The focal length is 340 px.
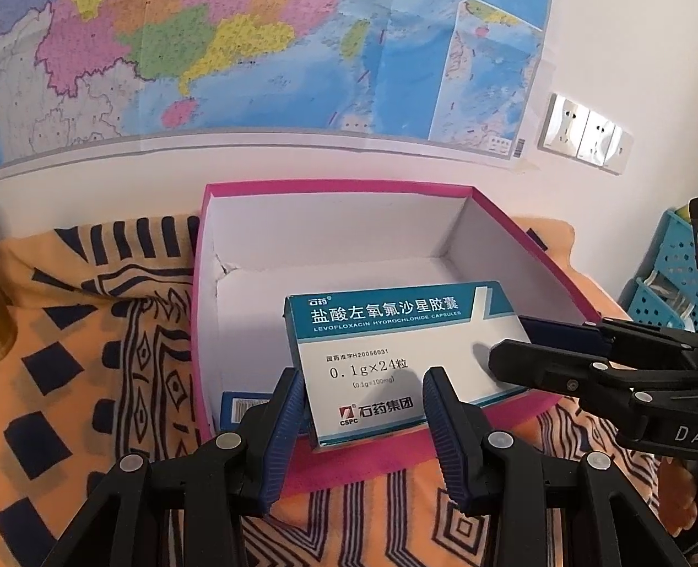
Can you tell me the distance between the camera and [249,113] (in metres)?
0.298

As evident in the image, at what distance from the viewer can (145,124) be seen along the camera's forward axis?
10.64 inches

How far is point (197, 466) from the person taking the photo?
0.066m

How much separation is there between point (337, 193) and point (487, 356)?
0.231 m

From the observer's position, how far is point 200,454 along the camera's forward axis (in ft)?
0.231

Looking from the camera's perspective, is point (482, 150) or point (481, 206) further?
point (482, 150)

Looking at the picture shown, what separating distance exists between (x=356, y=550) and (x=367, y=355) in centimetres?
14.6

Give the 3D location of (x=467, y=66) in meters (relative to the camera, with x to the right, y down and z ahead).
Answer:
(0.132, -0.248, 0.313)

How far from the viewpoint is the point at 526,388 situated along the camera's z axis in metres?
0.136

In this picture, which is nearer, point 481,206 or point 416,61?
point 416,61

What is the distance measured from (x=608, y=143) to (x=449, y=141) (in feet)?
1.047

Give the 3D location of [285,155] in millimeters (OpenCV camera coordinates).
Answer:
(-68, -135, 337)

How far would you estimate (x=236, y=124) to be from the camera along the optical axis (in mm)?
301

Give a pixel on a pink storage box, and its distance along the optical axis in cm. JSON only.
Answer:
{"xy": [535, 254], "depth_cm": 29.0}

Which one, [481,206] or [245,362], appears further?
[481,206]

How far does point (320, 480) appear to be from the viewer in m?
0.180

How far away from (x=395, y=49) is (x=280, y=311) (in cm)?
29.1

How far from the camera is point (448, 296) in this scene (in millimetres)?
159
